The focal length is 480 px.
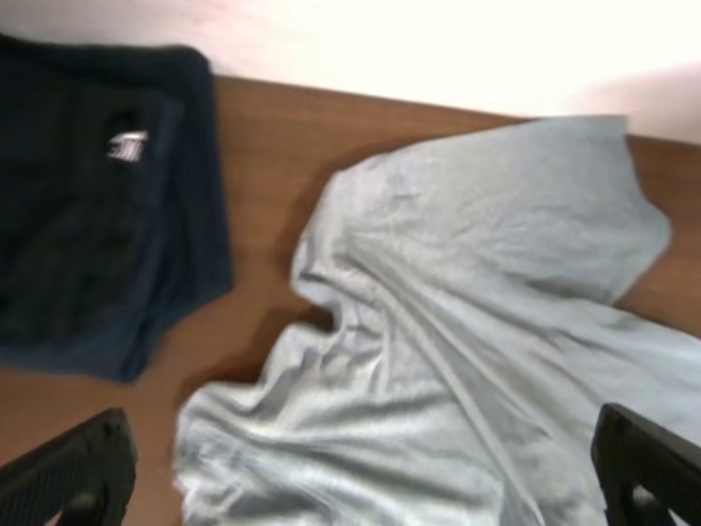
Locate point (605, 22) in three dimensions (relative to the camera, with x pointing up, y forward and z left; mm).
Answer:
(164, 315, -174)

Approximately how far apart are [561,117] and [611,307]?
181mm

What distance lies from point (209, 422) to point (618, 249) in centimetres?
38.5

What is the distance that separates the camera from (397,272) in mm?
406

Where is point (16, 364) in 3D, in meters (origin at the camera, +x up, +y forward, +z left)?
(-0.071, 0.338, 0.234)

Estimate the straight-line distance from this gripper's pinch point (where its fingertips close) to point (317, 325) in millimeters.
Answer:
302

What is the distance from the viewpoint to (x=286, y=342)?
1.262 ft

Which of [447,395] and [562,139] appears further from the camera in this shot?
[562,139]

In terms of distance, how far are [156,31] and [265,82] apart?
0.310 ft

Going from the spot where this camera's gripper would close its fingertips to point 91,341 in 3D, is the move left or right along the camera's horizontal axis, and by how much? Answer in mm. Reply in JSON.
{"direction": "left", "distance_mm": 184}

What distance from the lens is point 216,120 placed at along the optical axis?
1.338 feet

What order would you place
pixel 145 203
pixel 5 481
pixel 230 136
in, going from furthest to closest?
pixel 230 136 → pixel 145 203 → pixel 5 481

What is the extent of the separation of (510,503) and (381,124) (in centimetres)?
34.0

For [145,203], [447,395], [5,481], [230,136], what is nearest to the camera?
[5,481]

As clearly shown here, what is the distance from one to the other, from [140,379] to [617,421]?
36.5 cm

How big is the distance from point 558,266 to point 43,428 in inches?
17.32

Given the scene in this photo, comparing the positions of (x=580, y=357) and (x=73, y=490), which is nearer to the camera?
(x=73, y=490)

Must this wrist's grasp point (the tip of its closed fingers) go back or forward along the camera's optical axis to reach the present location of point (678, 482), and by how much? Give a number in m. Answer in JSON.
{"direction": "back", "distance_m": 0.027}

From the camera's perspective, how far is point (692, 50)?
0.33 metres

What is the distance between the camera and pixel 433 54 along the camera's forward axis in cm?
37.1

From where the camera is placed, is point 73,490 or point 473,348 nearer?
point 73,490

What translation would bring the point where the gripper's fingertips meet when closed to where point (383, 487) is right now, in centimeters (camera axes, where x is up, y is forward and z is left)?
(-14.1, 27.4, -2.3)

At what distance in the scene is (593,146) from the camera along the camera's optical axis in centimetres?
44.4

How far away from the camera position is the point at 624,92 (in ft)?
1.28

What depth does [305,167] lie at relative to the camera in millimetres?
419

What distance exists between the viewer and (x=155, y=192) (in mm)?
367

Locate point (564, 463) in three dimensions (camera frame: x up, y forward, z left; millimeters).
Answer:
(-167, 385, -178)
